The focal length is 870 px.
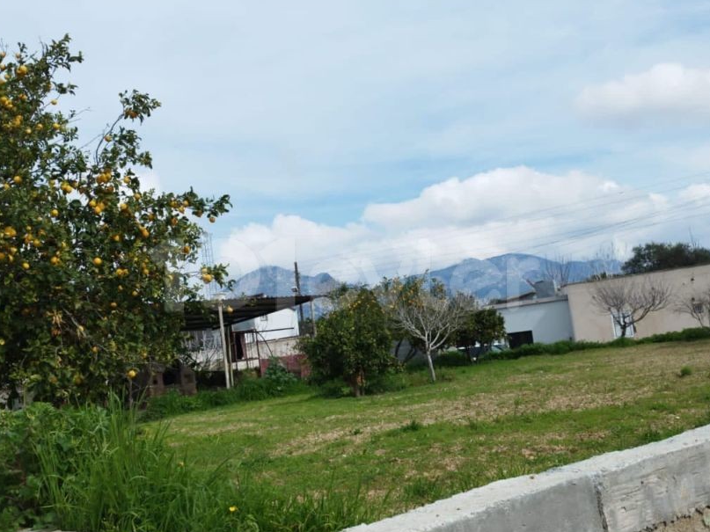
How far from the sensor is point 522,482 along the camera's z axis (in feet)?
11.2

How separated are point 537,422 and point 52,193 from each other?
22.7 ft

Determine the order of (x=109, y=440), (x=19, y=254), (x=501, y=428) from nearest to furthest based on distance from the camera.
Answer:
1. (x=109, y=440)
2. (x=19, y=254)
3. (x=501, y=428)

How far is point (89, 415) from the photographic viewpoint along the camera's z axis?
4036mm

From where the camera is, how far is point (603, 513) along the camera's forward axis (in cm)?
341

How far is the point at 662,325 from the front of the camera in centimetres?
4422

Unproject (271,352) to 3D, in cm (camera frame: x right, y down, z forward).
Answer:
(-351, 363, 3664)

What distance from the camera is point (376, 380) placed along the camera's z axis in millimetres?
23325

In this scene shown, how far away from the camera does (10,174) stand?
6336 millimetres

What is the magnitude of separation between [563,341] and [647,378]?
1707 centimetres

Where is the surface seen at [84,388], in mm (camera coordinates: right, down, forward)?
(-1927, 870, 6181)

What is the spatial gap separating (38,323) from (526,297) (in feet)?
180

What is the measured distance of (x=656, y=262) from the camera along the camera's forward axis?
66.0 metres

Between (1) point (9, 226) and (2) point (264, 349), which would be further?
(2) point (264, 349)

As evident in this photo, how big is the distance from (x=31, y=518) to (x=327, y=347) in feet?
62.3

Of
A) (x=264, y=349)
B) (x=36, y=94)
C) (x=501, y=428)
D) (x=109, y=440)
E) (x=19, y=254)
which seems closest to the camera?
(x=109, y=440)

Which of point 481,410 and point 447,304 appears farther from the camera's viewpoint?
point 447,304

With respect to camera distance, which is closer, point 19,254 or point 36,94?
point 19,254

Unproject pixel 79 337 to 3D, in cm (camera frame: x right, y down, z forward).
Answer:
(-196, 51, 619)

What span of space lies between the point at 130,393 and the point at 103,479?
2.55 meters

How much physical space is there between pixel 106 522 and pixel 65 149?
4141 millimetres

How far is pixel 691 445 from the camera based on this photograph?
386 centimetres

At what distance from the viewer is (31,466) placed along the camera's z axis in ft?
12.5
